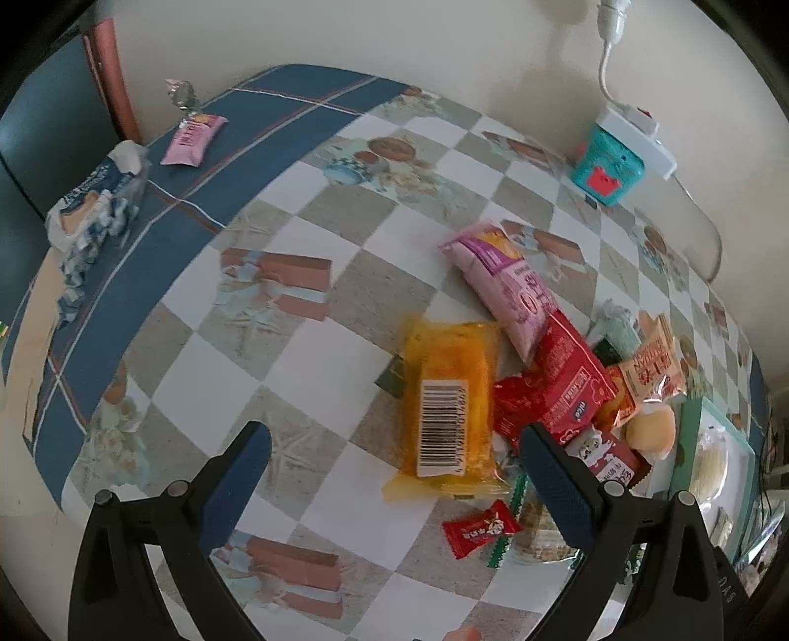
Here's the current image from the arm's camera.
### Do you know how wide the barcode label is (cm)?
2.4 centimeters

### camera to the barcode label distance pls
[cm]
15.0 centimeters

### Which one's nearer, the pink packet seen at (193, 136) or the yellow packet seen at (448, 361)?
the yellow packet

